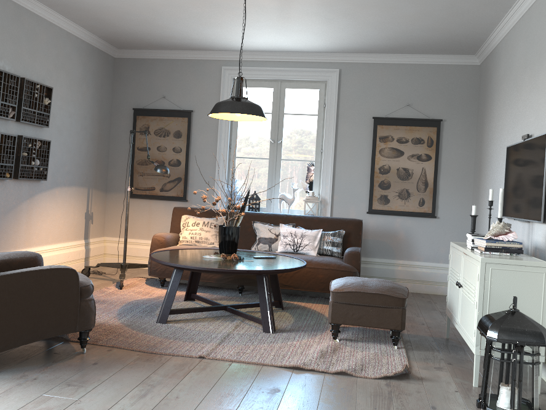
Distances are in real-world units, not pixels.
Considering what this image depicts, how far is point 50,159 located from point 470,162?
182 inches

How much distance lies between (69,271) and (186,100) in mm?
3942

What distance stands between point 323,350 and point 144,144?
413 centimetres

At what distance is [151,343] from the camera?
362 centimetres

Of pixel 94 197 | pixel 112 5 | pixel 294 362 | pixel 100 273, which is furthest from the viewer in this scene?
pixel 94 197

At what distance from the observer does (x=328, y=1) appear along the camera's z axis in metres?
4.69

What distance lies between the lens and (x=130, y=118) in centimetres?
691

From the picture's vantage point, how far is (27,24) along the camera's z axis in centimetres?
514

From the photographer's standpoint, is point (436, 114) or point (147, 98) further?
point (147, 98)

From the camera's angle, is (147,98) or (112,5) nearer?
(112,5)

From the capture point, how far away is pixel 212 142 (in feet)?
22.1

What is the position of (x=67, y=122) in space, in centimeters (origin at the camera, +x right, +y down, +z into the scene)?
(-225, -90, 597)

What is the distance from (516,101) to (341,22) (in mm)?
1774

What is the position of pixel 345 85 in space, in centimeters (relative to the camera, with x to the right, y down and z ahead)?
(86, -142, 646)

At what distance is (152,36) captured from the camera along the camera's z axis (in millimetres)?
6156

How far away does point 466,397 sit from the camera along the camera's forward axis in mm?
3036

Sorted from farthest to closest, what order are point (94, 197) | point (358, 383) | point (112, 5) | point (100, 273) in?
point (94, 197)
point (100, 273)
point (112, 5)
point (358, 383)

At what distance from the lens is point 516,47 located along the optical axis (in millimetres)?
4683

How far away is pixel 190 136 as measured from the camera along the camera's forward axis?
22.3ft

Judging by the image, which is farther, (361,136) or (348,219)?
(361,136)

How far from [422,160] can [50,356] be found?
4.51 metres

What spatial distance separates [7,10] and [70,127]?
1.48 metres

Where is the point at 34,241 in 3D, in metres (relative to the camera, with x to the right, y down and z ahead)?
(-2.41, 0.36, 5.51)
